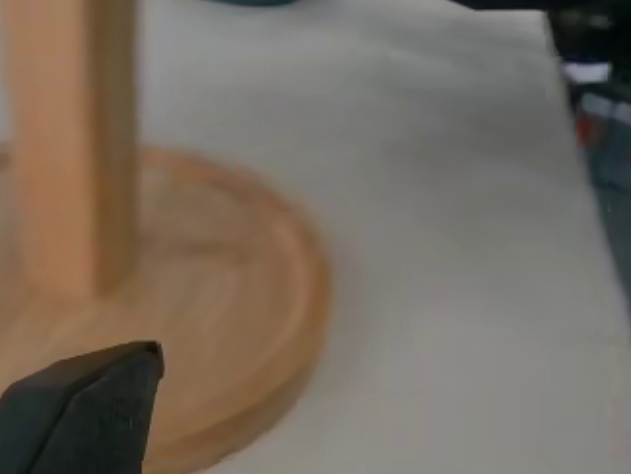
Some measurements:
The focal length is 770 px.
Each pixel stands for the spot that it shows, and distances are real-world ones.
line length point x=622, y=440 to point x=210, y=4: 0.305 m
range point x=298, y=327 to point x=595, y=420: 0.086 m
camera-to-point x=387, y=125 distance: 0.328 m
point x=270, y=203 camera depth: 0.236 m
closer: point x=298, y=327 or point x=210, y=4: point x=298, y=327
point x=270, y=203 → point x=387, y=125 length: 0.108 m
